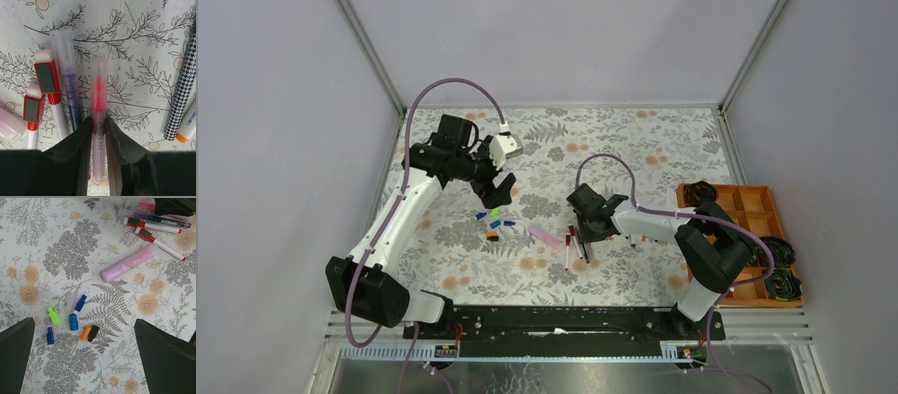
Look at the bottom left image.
tool tip to the loose caps located at (72, 322), distance please
(in millimeters) Format: JSON
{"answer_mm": 200}
